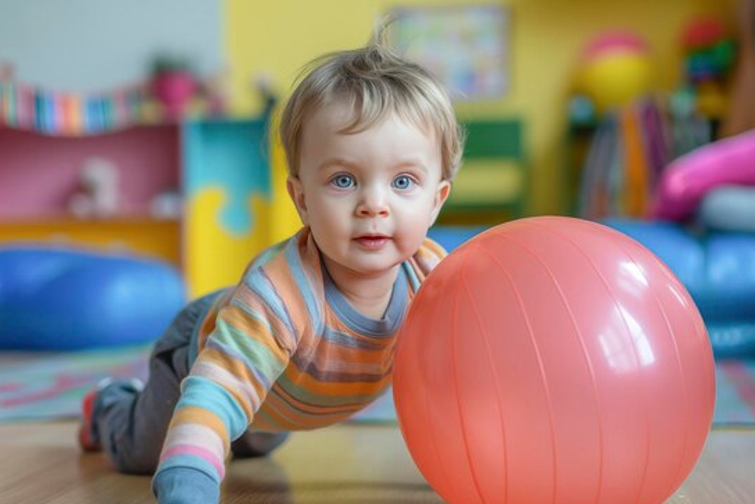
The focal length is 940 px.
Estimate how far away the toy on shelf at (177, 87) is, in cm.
494.9
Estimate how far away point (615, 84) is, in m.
4.809
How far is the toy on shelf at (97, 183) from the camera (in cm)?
505.5
